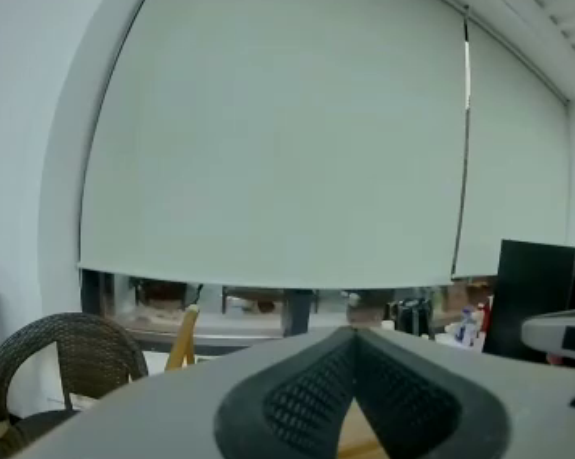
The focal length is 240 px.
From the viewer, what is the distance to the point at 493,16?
97.0 centimetres

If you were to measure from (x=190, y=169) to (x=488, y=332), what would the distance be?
1.51m

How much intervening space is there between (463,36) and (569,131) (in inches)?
76.24

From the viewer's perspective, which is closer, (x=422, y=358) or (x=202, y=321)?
(x=422, y=358)

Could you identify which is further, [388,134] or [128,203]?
[388,134]

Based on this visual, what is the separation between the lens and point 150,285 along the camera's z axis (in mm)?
1534

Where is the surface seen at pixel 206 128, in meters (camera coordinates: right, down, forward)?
(-0.316, -0.375, 0.890)

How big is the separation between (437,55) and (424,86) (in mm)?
272

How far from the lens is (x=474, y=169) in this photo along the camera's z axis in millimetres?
1132

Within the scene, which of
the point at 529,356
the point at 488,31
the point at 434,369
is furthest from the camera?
the point at 488,31

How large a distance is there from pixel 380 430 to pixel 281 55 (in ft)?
3.79

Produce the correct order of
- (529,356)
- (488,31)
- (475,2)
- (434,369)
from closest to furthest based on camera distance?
1. (434,369)
2. (529,356)
3. (475,2)
4. (488,31)

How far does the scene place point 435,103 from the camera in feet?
3.41

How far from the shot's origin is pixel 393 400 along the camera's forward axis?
0.252ft

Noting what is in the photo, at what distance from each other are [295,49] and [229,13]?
13.14 inches

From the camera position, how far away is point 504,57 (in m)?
1.12

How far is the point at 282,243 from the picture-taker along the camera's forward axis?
0.98 m

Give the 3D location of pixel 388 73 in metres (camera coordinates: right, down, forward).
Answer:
(0.467, -0.775, 0.981)

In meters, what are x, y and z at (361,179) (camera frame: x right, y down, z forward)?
(0.318, -0.219, 1.010)

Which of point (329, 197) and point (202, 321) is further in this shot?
point (202, 321)

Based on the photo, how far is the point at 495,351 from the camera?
2.738 ft

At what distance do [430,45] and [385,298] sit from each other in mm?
1583

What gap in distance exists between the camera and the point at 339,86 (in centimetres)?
95.1
